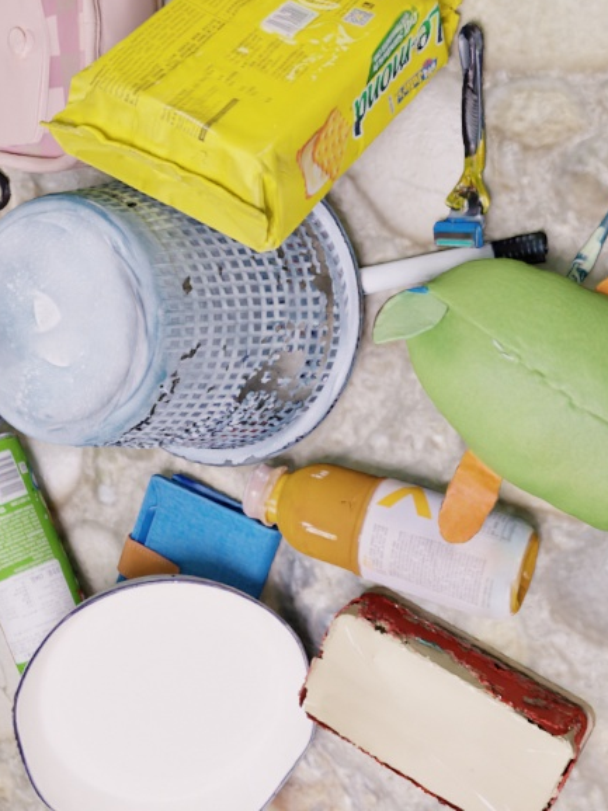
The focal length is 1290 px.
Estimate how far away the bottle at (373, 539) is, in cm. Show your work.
Edges: (244, 491), (533, 575)
True size ≈ 19.6 cm
Size in pixels = √((533 - 244)² + (575 - 491)²) = 301 px
Depth = focal length · true size / size in pixels = 1290 · 19.6 / 301 = 84.0 cm
